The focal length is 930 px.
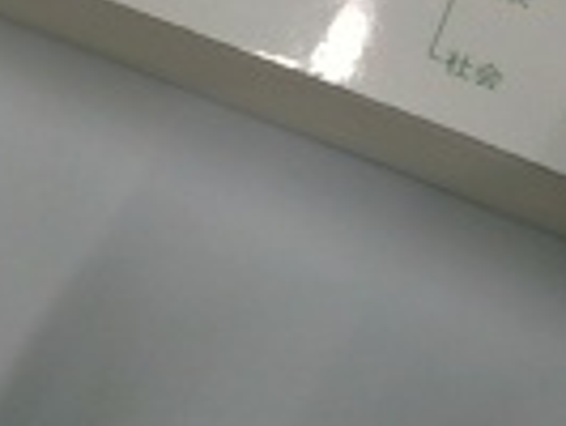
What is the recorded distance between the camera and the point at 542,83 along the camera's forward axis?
0.13 m

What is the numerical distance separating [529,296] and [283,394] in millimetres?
37

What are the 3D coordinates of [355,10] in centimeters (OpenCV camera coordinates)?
(1.0, -2.9, 13.0)

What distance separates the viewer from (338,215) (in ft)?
0.44

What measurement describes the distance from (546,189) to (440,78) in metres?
0.02

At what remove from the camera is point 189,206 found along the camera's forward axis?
0.14 meters

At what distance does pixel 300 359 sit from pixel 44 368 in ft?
0.11

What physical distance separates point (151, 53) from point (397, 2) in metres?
0.04

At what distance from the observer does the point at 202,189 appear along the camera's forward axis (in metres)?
0.14

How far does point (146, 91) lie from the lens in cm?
14.2

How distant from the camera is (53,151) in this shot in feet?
0.45

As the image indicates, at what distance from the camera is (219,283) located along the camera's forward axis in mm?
131

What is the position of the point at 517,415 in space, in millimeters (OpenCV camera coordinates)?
(31, 27, 126)

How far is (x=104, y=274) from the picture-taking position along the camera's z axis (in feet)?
0.43

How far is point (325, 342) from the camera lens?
12.9 centimetres

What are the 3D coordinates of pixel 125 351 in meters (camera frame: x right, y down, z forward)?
(-0.021, 0.018, 0.128)
